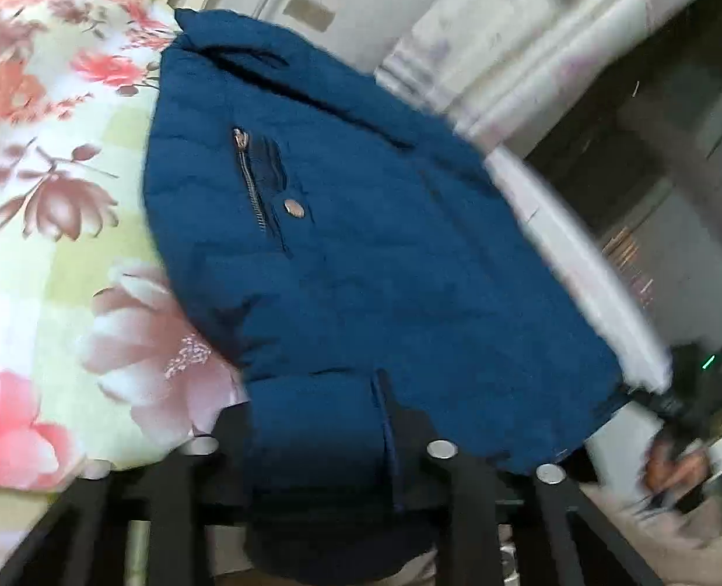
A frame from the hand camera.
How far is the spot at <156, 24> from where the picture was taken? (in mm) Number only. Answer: 323
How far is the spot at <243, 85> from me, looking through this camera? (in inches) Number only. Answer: 10.5
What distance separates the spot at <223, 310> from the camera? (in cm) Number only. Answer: 12.3
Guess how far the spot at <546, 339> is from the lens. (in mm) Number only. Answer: 262
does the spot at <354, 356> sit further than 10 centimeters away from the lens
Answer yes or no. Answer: Yes
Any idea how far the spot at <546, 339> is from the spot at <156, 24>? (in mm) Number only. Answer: 578
